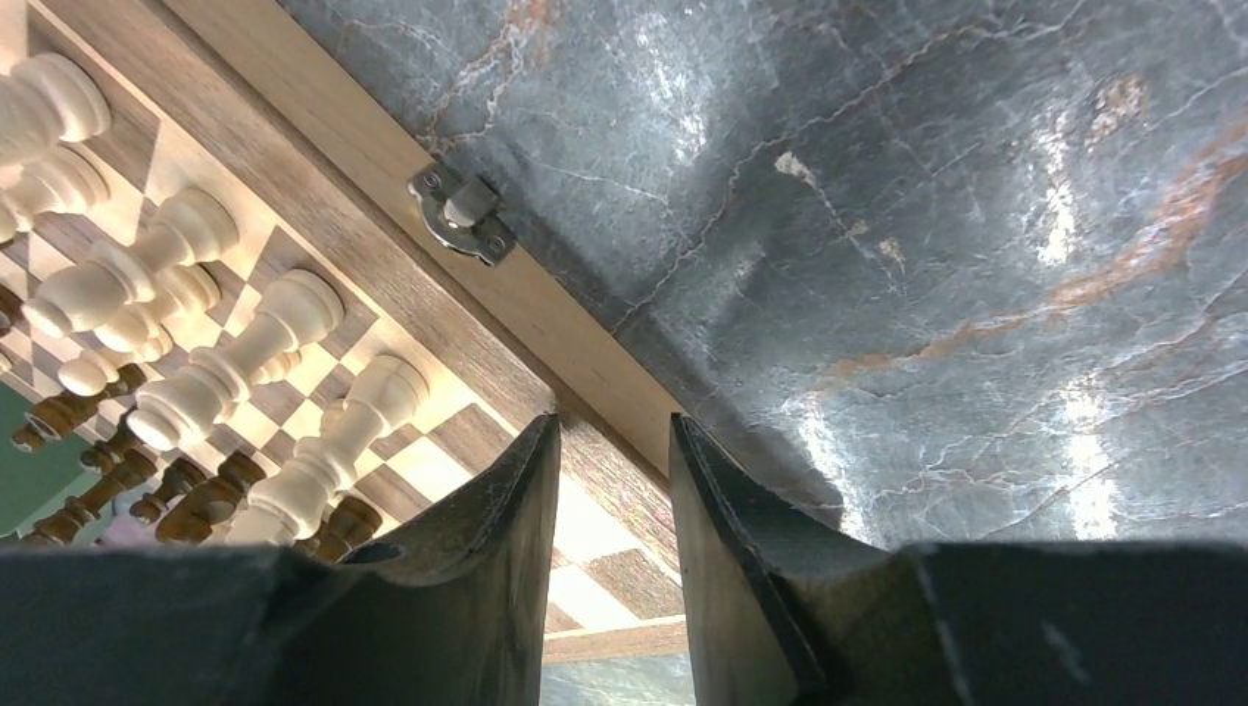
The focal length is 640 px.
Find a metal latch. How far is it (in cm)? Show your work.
Location: (465, 227)
Opposite edges: (420, 170), (506, 255)
Span in pixels = sqrt((506 - 420)^2 + (255 - 170)^2) = 121 px
Real span ≈ 2.6 cm
Depth = focal length * real span / span in pixels = 640 * 2.6 / 121 = 13.8 cm
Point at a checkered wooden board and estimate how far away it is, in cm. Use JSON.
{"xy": [612, 580], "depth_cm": 19.4}
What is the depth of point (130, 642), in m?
0.031
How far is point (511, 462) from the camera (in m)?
0.110
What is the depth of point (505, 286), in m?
0.148
